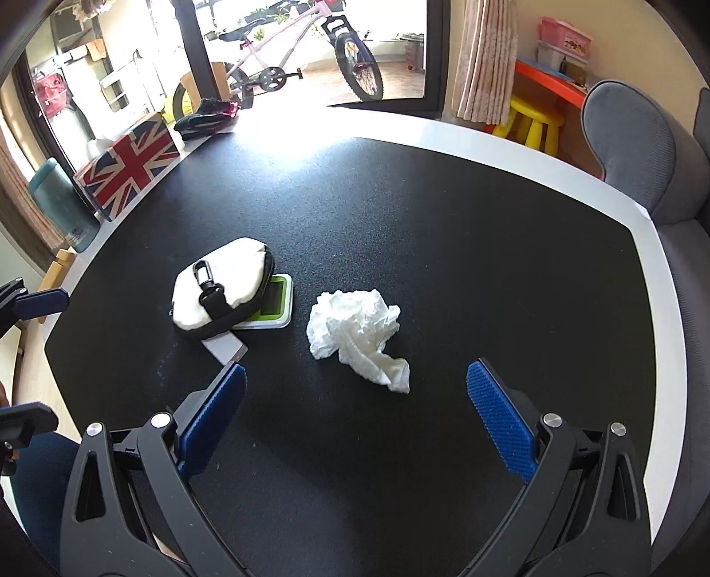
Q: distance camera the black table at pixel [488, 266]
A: 7.4 inches.
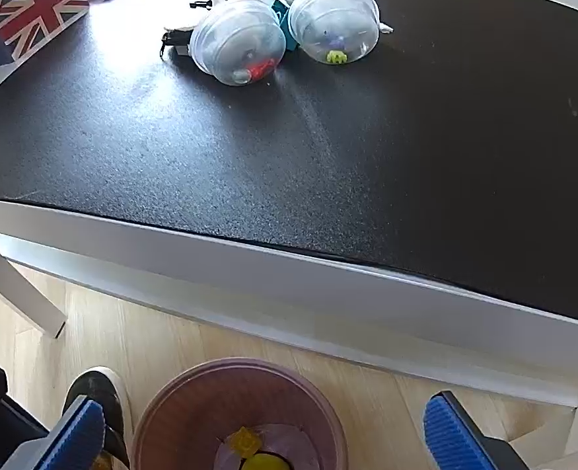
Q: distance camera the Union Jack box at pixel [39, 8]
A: 16.2 inches.
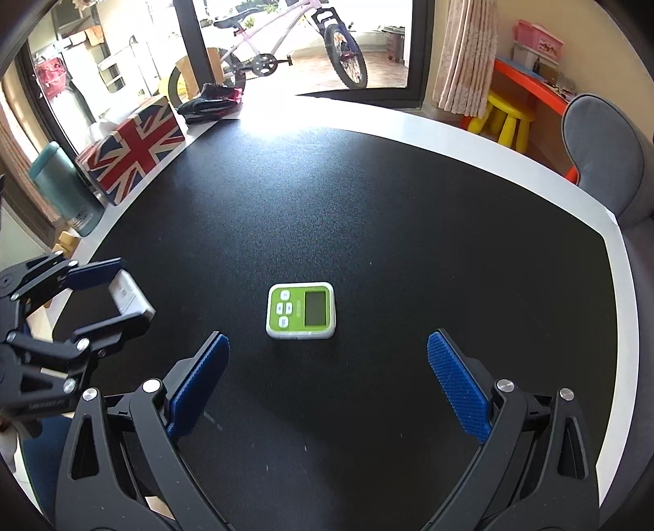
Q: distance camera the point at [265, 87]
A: 46.7 inches.
